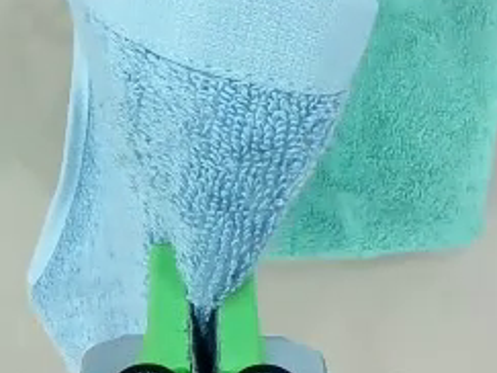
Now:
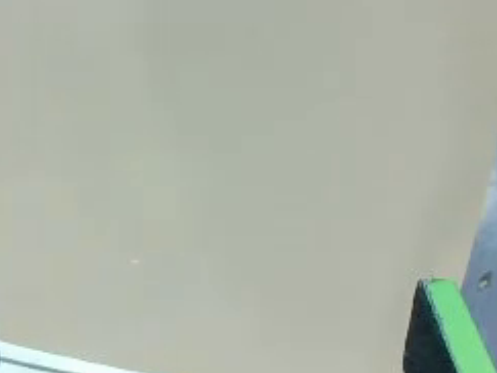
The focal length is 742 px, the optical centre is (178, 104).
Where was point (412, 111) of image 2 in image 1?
out of view
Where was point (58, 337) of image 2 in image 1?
out of view
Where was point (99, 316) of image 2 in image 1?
out of view
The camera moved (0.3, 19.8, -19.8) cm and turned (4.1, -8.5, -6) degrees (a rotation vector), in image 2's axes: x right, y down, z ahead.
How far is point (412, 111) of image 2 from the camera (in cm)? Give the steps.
Match in image 1: out of view, so can't triangulate
Depth by eye ≈ 55.9 cm
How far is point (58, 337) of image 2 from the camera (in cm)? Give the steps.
Match in image 1: out of view, so can't triangulate
Depth by eye ≈ 62.5 cm
